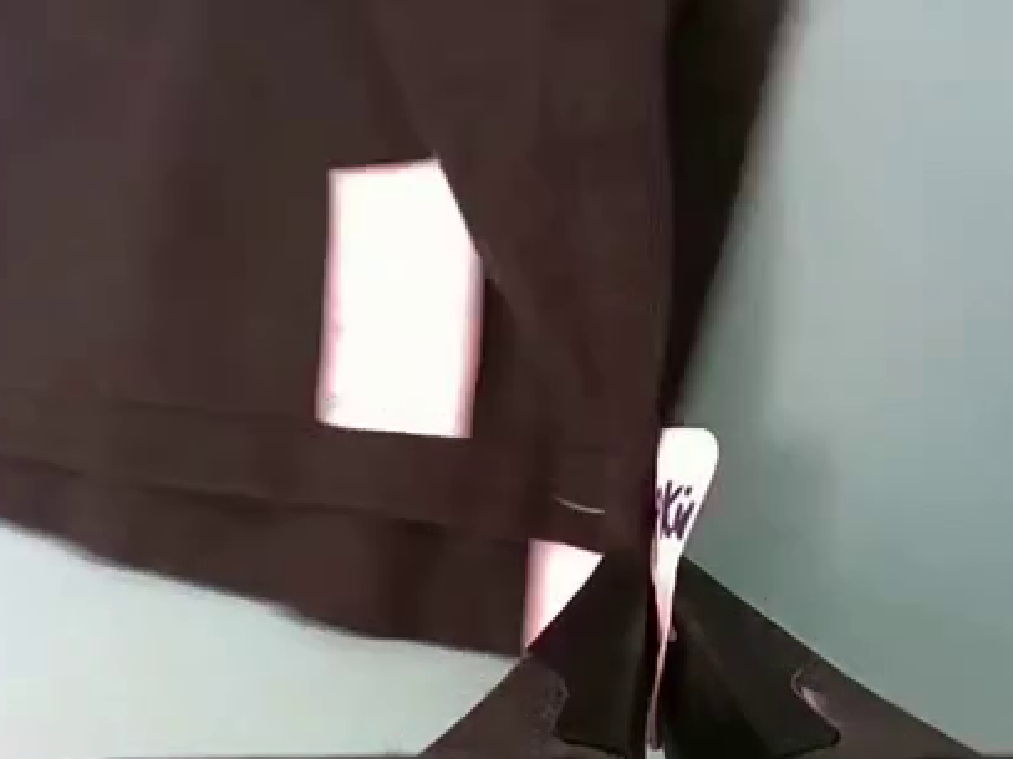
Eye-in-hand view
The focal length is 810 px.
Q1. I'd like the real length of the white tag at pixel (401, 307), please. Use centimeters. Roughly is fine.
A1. 5 centimeters

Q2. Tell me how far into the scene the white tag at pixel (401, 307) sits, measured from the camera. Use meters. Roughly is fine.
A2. 0.14 meters

